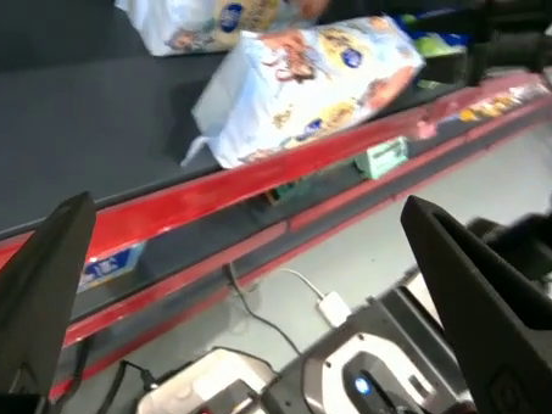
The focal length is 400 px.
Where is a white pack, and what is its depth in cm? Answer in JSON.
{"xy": [301, 83], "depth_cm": 31.6}
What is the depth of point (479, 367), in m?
0.095
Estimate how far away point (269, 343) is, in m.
1.385
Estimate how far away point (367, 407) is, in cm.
43.3
